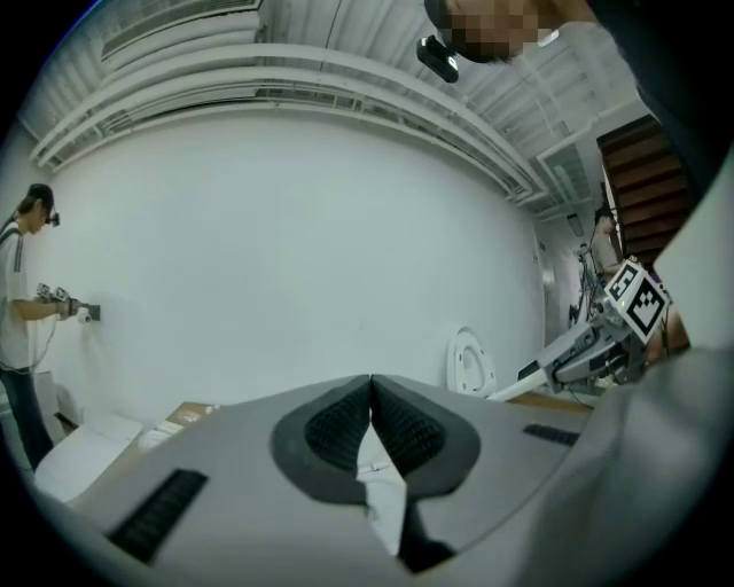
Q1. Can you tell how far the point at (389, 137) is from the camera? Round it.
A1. 110 cm.

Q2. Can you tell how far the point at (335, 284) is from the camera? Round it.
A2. 85 cm.

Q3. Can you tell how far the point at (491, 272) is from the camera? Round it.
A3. 128 cm.

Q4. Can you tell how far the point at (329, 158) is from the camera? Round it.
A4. 92 cm.

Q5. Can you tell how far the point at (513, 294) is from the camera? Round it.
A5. 138 cm.

